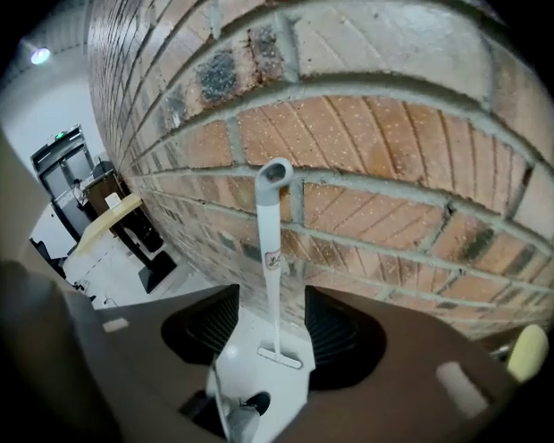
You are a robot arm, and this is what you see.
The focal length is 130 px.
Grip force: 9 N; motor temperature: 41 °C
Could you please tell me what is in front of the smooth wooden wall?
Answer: The wall is actually brick, and a long white handle stands in front of it.
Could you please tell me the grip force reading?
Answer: 9 N
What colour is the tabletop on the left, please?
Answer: The tabletop is a pale yellowish wood colour.
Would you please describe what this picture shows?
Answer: A wide-angle view past dark gripper fingers shows an upright object in front of a wall, with a table and a doorway off to the left.
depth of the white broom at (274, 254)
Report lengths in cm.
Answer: 14.1 cm
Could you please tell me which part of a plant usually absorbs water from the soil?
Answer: The roots
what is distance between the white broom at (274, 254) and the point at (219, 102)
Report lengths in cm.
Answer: 15.7 cm
